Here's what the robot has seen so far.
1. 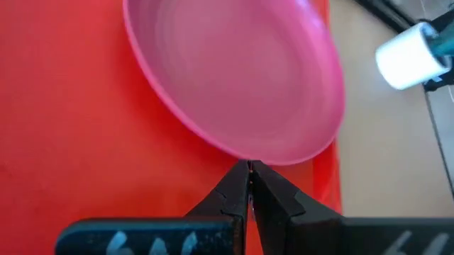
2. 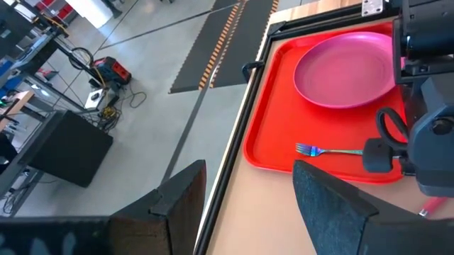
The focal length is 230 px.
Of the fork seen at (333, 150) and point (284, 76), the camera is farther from point (284, 76).
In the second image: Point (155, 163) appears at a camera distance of 218.0 centimeters.
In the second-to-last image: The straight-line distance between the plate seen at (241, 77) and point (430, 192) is 39.8 centimeters.
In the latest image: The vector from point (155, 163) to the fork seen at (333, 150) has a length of 194.0 centimeters.
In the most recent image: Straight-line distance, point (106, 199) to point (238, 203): 212.3 centimeters.
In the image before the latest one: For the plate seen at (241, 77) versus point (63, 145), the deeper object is the plate seen at (241, 77).
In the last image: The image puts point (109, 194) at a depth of 224.1 centimeters.
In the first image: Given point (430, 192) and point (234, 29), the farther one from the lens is point (430, 192).
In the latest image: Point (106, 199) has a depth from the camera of 221.8 centimeters.
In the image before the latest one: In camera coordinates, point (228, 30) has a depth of 25.1 centimeters.
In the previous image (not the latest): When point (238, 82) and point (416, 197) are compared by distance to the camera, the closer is point (238, 82).
